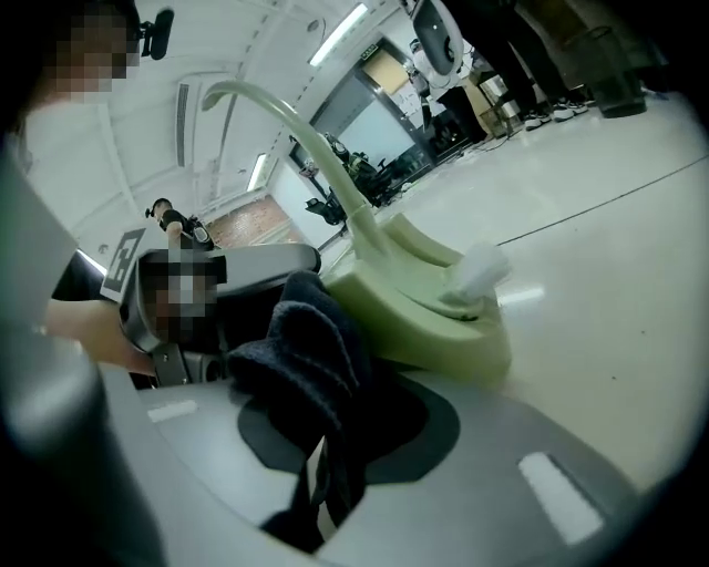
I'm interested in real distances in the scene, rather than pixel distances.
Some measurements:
> Straight-line distance, the spot at pixel (228, 167) to the spot at pixel (293, 168)? Answer in a sentence.
It comes to 160cm.
> Which object, the spot at pixel (228, 167) or the spot at pixel (235, 241), has more distance to the camera? Answer in a sentence.
The spot at pixel (235, 241) is further away.
> i need the depth for the spot at pixel (370, 124)
Tell me briefly.
260cm, roughly.
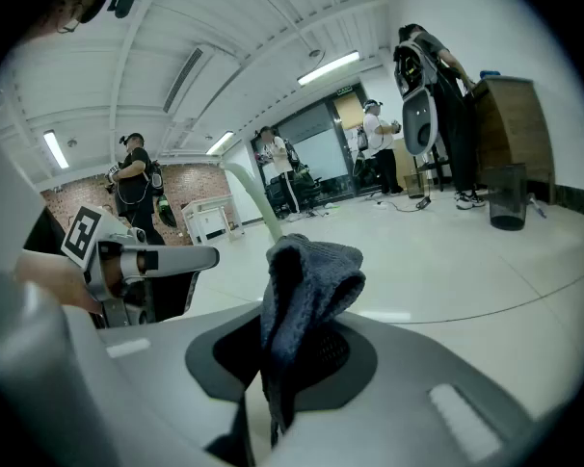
> Straight-line distance, the spot at pixel (336, 190) to the spot at pixel (341, 101)? Answer in a sentence.
It comes to 217cm.
> Which object, the spot at pixel (180, 121) or the spot at pixel (319, 135), has more distance to the camera? Answer in a sentence.
The spot at pixel (319, 135) is further away.
> i need the depth for the spot at pixel (341, 101)
Tell me briefly.
261cm, roughly.
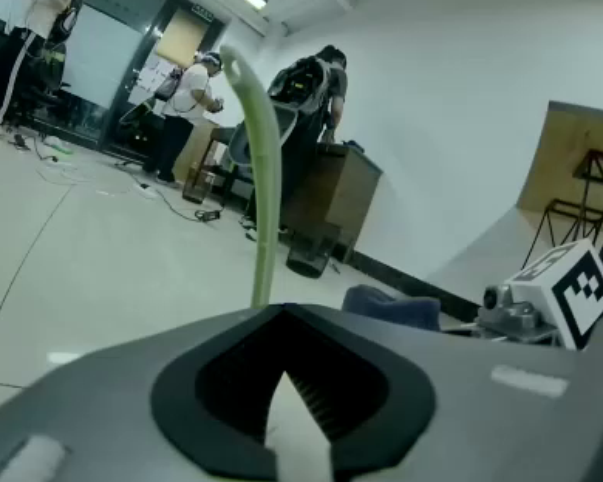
> Straight-line distance, the spot at pixel (464, 190) to the spot at pixel (133, 187)? Answer in a sentence.
It comes to 216cm.
> Which object, the spot at pixel (378, 153) or the spot at pixel (116, 244), has more distance to the camera? Answer in a sentence.
The spot at pixel (378, 153) is further away.
> i need the depth for the spot at pixel (195, 252)
Tell me briefly.
83cm, roughly.
